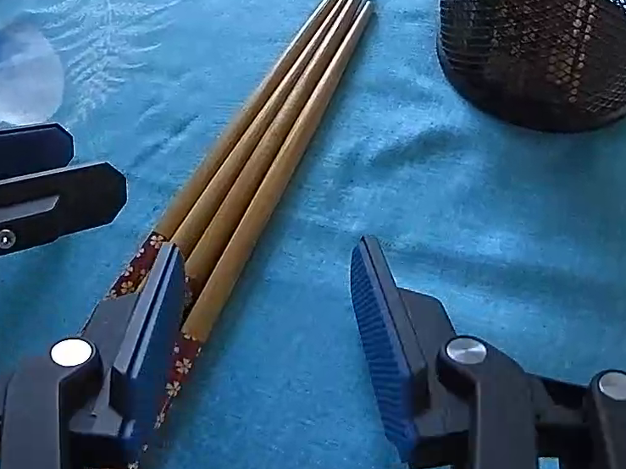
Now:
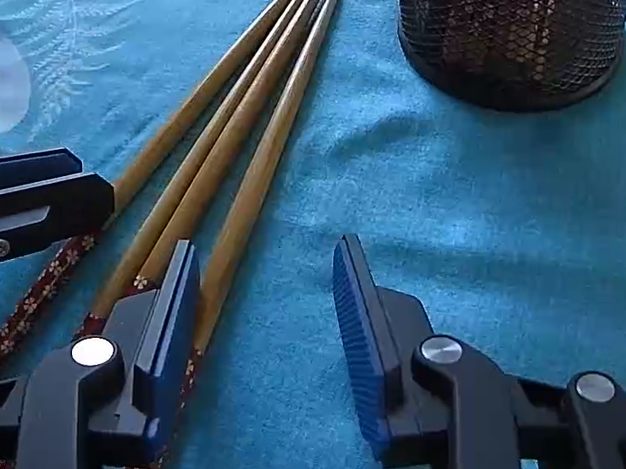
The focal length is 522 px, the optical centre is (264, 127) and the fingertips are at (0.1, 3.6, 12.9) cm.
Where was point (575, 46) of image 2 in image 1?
[607, 72]
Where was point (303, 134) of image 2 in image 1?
[343, 143]
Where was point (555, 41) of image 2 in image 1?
[589, 66]
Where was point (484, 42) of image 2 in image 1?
[525, 64]
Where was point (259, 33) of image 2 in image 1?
[300, 43]
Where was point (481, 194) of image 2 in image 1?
[516, 208]
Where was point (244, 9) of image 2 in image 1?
[281, 18]
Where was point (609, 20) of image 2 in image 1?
out of view
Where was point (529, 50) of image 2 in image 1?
[566, 73]
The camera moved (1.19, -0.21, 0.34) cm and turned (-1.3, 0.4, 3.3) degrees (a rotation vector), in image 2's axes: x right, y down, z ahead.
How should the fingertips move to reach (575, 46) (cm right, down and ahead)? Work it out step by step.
Match in image 1: (607, 72)
Lens distortion: too large to triangulate
Depth ≈ 12.6 cm
Right of the camera ≈ 8.7 cm
Down from the camera ≈ -2.3 cm
Offset = (right, down, depth) - fingertips = (8.7, -2.3, 12.6) - (0.1, 3.6, 12.9) = (8.6, -5.9, -0.3) cm
Would the fingertips close on that exact spot? no
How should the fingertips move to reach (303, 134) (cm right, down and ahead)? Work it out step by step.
Match in image 1: (343, 143)
Lens distortion: small
Corrected for the turn = (343, 143) rotated by (1.3, -0.4, -3.3) degrees = (340, 127)
Disparity in x = 340 - 303 = 37 px
Pixels from centre = 340 - 264 = 76 px
Depth = (focal length * move right - pixels from centre * move ahead) / disparity = (522 * 1.19 - 76 * 0.34) / 37 = (621.18 - 25.84) / 37 = 595.34 / 37 = 16.1 cm
Right of the camera = (x - centre x) * depth / focal length = (303 - 264) * 16.1 / 522 = 1.2 cm
Down from the camera = (y - centre y) * depth / focal length = (134 - 127) * 16.1 / 522 = 0.2 cm
Offset = (right, down, depth) - fingertips = (1.2, 0.2, 16.1) - (0.1, 3.6, 12.9) = (1.1, -3.4, 3.2) cm
Would the fingertips close on that exact spot? no
